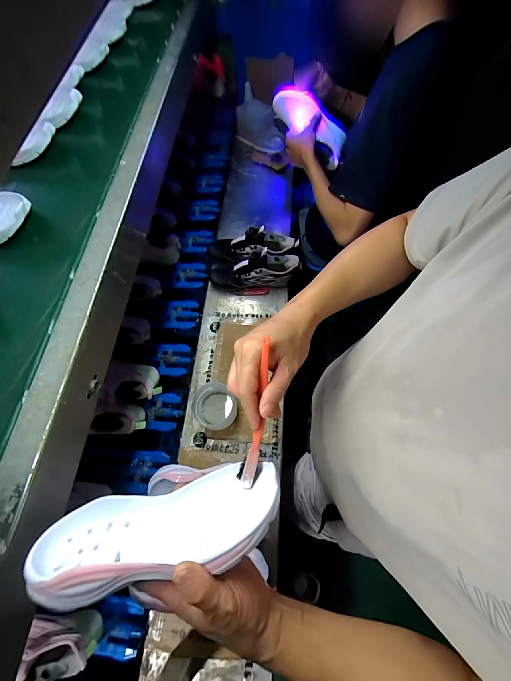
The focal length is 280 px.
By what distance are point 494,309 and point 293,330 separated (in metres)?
0.172

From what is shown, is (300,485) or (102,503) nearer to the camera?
(102,503)

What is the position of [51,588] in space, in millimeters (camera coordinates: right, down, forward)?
(-169, 206, 241)

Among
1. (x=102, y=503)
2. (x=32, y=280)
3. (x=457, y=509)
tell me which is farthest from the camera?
(x=32, y=280)

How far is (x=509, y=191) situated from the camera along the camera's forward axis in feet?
0.712

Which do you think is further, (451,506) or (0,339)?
(0,339)

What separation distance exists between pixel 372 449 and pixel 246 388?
0.150 meters

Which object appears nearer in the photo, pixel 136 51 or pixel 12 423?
pixel 12 423

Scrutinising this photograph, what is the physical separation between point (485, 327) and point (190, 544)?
323mm

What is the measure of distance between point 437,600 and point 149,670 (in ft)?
1.853

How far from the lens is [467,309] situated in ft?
0.720

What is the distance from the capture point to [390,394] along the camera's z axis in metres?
0.292

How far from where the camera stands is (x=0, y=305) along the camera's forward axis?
387 mm

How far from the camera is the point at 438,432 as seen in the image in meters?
0.234

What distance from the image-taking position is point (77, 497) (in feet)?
2.040

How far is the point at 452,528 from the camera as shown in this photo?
21.2 centimetres

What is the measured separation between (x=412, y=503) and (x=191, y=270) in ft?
2.630

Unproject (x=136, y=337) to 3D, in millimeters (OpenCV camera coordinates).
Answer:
(-313, -9, 745)

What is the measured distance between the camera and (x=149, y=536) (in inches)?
11.23

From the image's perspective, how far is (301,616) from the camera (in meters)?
0.293

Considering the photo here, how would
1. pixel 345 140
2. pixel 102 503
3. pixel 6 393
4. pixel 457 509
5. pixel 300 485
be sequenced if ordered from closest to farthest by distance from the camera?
pixel 457 509 < pixel 102 503 < pixel 6 393 < pixel 300 485 < pixel 345 140

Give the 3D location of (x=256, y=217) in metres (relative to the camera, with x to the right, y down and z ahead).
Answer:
(0.004, -0.404, 0.916)

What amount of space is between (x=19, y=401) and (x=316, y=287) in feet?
1.230
